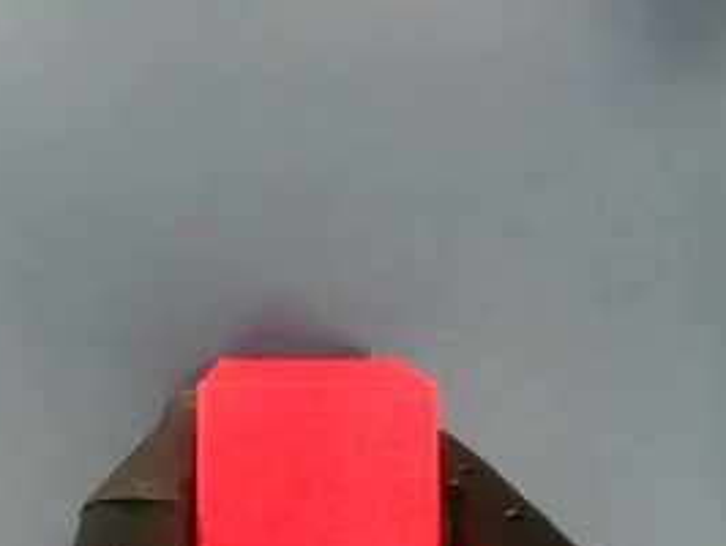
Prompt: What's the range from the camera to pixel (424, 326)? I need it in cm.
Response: 15.0

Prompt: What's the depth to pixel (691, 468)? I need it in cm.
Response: 16.5

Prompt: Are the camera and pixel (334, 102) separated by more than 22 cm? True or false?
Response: False.

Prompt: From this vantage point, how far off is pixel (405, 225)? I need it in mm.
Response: 148

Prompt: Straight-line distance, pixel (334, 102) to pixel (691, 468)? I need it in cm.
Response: 11.6

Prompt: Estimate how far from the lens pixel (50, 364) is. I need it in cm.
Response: 13.4

